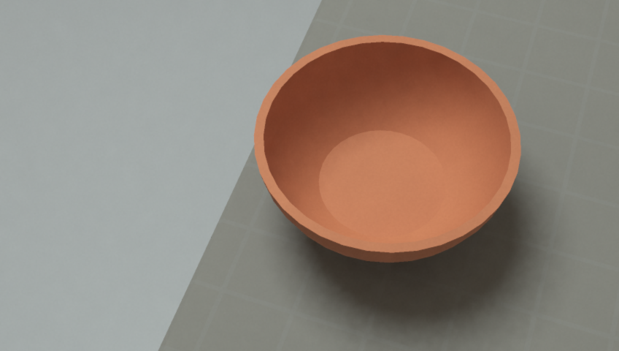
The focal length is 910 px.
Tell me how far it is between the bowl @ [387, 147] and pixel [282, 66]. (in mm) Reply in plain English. They're about 1216 mm apart.
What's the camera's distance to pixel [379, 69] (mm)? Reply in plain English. That's 311 mm.
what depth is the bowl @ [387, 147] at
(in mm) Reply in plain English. 313 mm or so.
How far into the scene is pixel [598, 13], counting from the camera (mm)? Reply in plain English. The depth is 351 mm.
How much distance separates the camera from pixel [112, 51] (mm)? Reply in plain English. Close to 1539 mm.
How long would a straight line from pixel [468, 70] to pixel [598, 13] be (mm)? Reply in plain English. That's roughly 85 mm.
